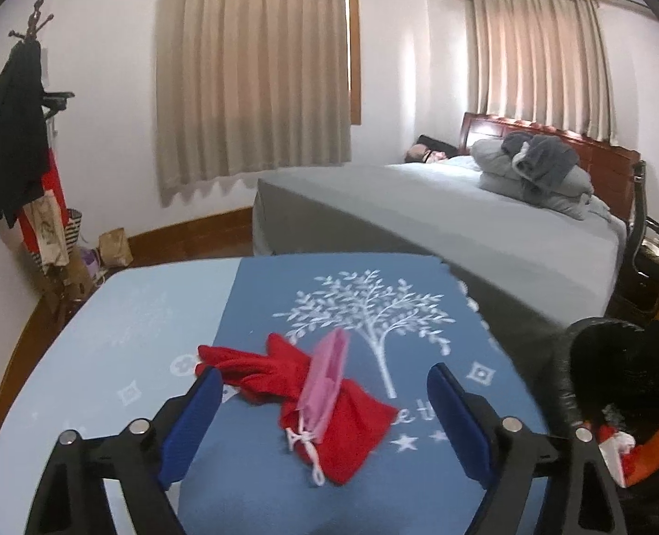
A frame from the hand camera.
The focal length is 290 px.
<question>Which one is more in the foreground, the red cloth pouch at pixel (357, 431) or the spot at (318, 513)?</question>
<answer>spot at (318, 513)</answer>
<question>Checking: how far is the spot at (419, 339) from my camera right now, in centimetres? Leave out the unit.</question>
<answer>28.6</answer>
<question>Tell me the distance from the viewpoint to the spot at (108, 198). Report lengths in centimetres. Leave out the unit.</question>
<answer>150.2</answer>
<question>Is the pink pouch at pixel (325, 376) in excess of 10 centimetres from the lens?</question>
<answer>Yep</answer>
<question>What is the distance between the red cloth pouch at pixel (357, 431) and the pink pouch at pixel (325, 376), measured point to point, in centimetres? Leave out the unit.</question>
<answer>4.9</answer>
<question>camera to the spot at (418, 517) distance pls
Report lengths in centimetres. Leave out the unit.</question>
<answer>12.3</answer>
